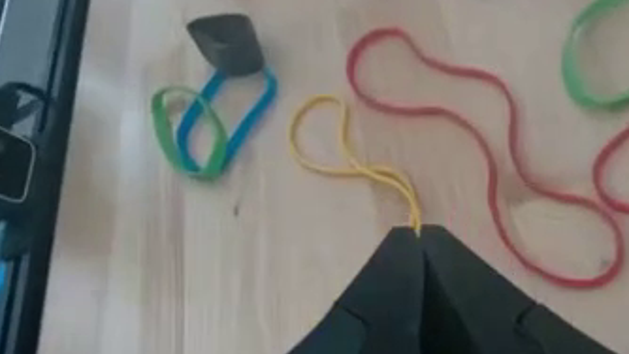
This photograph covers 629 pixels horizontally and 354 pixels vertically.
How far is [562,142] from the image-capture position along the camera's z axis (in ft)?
0.66

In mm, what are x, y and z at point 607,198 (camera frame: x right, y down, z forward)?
(91, 7, 184)

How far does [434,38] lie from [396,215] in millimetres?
80

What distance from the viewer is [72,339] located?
29.0 centimetres

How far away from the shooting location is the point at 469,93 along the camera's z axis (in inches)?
9.07

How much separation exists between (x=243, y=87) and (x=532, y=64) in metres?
0.14

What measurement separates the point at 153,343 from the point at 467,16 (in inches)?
7.43

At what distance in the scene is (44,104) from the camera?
15.70 inches

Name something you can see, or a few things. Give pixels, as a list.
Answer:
- yellow band (411, 215)

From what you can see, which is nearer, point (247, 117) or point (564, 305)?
point (564, 305)

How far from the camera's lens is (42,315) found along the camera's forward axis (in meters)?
0.31

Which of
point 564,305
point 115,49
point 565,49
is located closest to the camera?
point 564,305

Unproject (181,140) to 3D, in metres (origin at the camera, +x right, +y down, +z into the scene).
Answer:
(-0.065, -0.018, 0.309)

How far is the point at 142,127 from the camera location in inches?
13.27

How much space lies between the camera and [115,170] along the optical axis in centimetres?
33.1

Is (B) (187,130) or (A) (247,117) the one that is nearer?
(A) (247,117)

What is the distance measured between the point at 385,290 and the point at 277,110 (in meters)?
0.21

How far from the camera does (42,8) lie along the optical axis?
47.1cm
